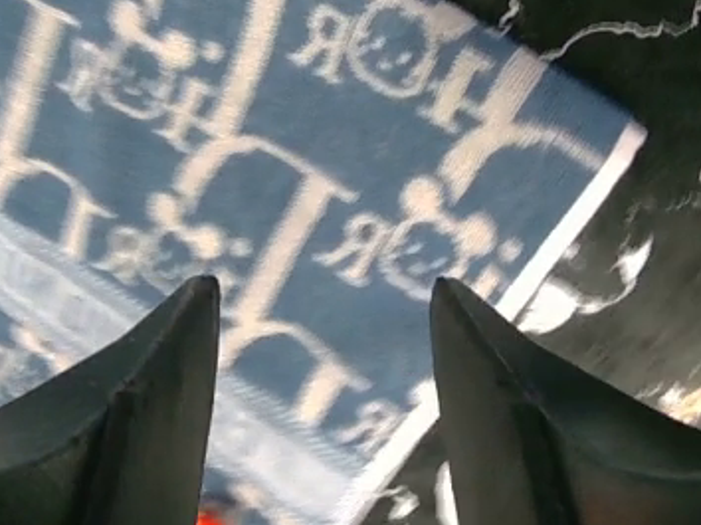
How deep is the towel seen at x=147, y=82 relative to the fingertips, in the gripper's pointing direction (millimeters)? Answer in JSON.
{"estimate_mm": 114}
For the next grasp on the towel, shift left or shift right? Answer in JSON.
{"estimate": "left"}
